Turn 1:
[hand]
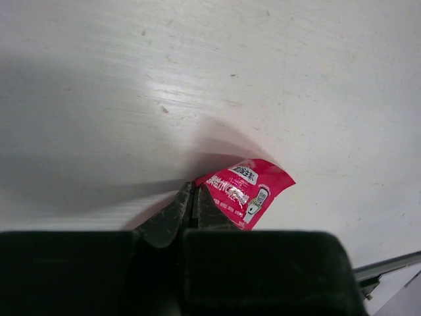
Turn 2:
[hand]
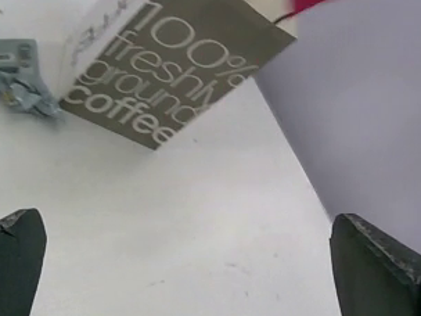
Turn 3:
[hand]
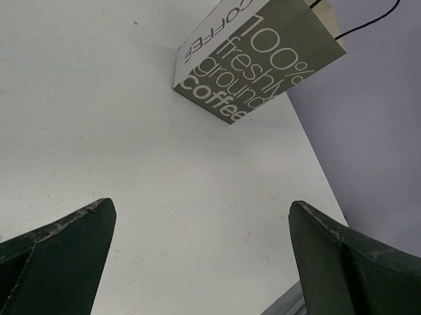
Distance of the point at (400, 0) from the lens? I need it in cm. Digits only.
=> 65.2
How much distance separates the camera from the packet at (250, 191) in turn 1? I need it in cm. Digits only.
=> 16.2
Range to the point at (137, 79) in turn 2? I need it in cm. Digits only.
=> 53.0
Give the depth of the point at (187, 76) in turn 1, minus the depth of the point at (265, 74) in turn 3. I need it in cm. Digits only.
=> -35.4
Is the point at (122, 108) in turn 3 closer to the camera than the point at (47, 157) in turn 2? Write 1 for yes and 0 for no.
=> 1
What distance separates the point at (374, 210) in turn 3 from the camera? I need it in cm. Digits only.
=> 73.8
